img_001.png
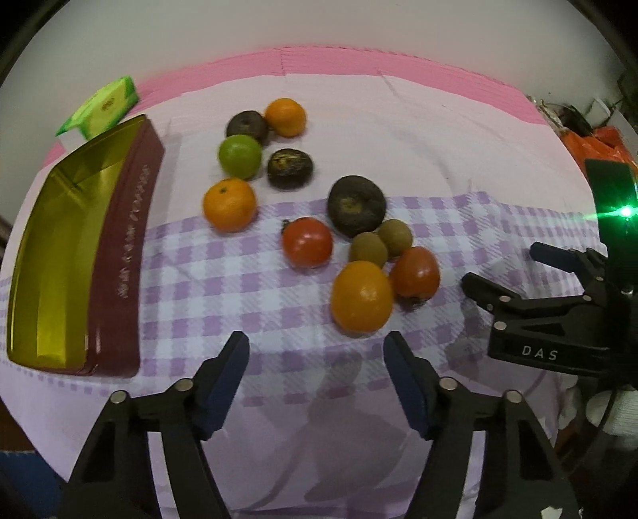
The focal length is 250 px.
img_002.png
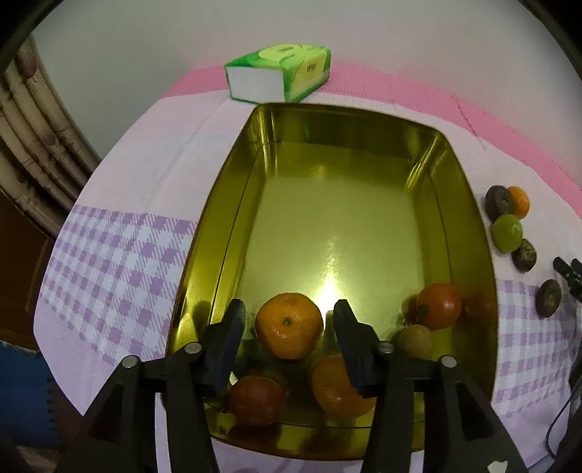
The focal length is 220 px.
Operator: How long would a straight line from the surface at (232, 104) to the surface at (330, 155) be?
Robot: 6.8 inches.
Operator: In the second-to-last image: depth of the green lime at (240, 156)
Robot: 6.4 inches.
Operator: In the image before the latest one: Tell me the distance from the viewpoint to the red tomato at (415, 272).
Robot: 5.3 inches.
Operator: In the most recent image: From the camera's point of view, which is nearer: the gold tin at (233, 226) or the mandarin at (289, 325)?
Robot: The mandarin.
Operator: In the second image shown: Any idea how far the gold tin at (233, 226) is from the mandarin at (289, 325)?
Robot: 3.5 inches.
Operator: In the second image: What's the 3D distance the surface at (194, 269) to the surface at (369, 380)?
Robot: 3.8 inches.
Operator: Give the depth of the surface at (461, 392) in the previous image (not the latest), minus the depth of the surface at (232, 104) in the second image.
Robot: -7.5 inches.
